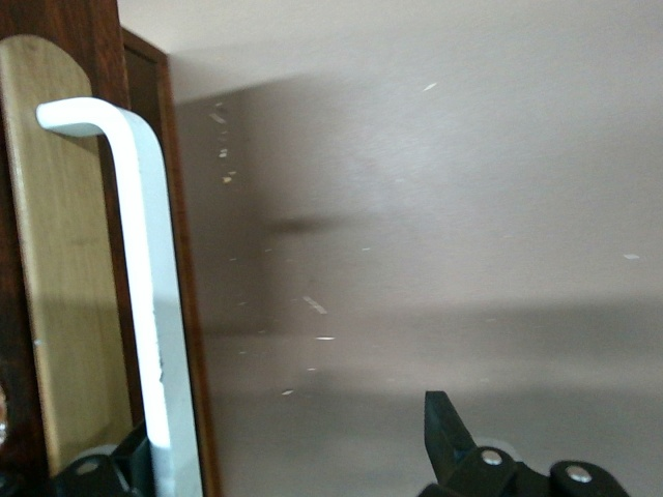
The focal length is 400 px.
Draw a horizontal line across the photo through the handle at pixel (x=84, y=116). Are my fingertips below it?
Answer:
yes
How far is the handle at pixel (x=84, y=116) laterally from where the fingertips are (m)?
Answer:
left 0.063 m
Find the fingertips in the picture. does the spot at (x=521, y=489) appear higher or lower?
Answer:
lower
